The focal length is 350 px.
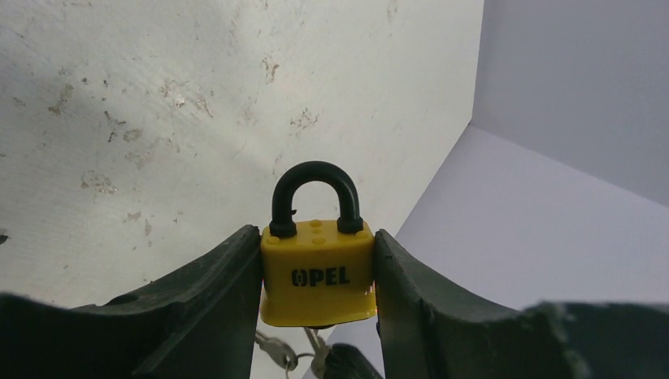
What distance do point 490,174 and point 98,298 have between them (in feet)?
2.632

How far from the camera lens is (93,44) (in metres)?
0.159

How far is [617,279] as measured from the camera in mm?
686

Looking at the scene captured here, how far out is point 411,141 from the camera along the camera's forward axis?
572mm

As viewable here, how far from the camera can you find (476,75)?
0.722 meters

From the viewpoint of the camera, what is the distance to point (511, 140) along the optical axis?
834 mm

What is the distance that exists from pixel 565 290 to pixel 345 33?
0.694 meters

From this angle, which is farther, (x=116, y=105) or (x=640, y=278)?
(x=640, y=278)

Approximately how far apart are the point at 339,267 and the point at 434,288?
0.053 meters

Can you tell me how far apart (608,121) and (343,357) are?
0.684 m

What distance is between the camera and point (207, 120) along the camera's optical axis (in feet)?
0.758

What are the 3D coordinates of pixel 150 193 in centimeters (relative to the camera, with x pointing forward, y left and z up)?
(22.2, 11.7, -0.2)

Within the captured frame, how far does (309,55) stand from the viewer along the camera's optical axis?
0.281 m

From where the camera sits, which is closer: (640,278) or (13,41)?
(13,41)

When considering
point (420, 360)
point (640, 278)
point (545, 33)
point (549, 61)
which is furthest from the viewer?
point (640, 278)

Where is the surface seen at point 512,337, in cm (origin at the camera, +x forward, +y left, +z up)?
(3.7, -1.9, -1.6)

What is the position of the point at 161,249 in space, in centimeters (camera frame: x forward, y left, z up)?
(25.1, 12.6, -4.3)

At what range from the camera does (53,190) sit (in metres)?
0.174

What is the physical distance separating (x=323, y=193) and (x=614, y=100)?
51.6 cm

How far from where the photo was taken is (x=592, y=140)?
67.5 centimetres

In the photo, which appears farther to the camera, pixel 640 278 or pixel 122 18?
pixel 640 278

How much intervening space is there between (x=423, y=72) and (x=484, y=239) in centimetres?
45.6

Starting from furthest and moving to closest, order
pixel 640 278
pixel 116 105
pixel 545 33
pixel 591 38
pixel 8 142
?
pixel 640 278, pixel 545 33, pixel 591 38, pixel 116 105, pixel 8 142
